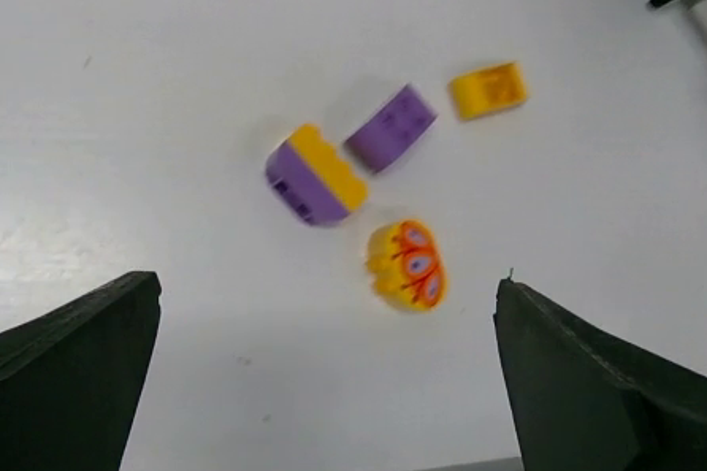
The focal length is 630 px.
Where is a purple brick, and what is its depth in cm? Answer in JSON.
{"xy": [406, 116], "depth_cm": 42.1}
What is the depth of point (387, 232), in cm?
41.7
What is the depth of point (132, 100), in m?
0.39
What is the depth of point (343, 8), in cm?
45.7
